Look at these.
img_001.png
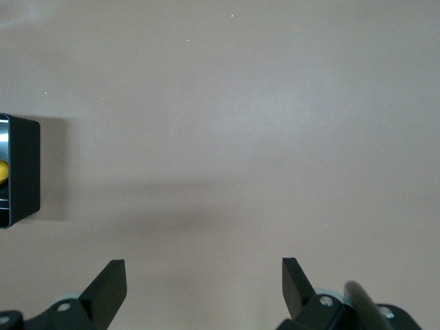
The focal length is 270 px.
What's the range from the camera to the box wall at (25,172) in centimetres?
approximately 57.2 centimeters

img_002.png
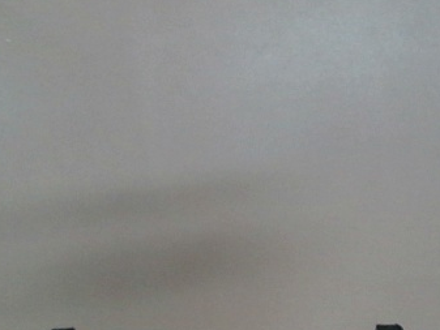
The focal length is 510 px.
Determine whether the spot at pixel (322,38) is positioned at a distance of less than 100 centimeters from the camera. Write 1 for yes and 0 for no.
1

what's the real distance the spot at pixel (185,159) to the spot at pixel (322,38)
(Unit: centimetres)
approximately 22.8 centimeters

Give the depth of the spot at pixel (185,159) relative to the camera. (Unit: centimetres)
approximately 64.3 centimeters

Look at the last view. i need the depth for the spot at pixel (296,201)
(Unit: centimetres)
approximately 63.8 centimeters

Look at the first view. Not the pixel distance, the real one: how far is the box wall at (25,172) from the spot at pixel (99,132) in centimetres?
approximately 17.5 centimeters

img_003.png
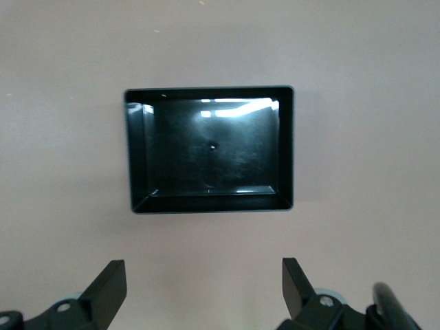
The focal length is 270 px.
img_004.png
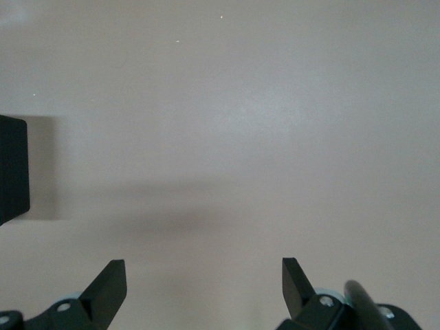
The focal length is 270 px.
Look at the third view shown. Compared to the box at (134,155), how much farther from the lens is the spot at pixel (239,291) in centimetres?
approximately 11.6 centimeters

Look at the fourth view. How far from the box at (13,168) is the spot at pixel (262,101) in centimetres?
approximately 56.5 centimeters

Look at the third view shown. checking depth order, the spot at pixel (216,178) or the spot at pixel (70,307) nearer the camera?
the spot at pixel (70,307)

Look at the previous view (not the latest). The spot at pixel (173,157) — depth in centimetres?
approximately 61.1 centimeters

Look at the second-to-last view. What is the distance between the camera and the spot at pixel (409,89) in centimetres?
approximately 58.7 centimeters

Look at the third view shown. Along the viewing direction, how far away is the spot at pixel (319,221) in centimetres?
approximately 63.1 centimeters

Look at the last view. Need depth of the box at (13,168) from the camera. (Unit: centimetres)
approximately 56.3 centimeters

